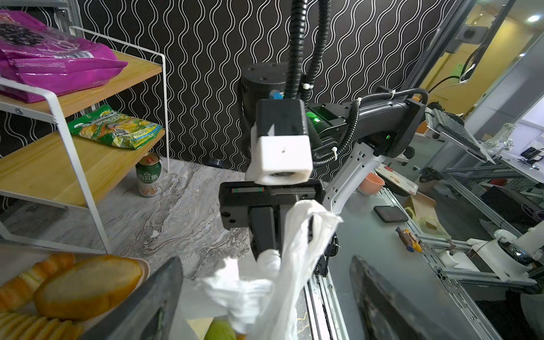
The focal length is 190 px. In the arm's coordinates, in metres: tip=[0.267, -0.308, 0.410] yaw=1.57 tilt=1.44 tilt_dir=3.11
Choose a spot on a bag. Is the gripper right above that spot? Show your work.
Bag: at (48, 59)
Spot straight below the gripper: below the image
Error right in the image ≈ -0.273 m
Error up in the image ≈ 0.212 m
Image right, in the arm's axes = (cos(yaw), sin(yaw)) = (cos(1.57), sin(1.57)) = (0.001, 1.000)
Image up, in the arm's axes = (-sin(yaw), cos(yaw)) = (-1.000, 0.001)
Move = error right × image right + error up × image up = -0.273 × (0.001, 1.000) + 0.212 × (-1.000, 0.001) = (-0.212, -0.273) m
Target = tip + move = (0.267, -0.308) + (-0.212, -0.273) = (0.055, -0.581) m
Distance to move = √((-0.212)² + (-0.273)²) = 0.346 m
Lined up (within 0.02 m)? 0.346 ≥ 0.02, so no
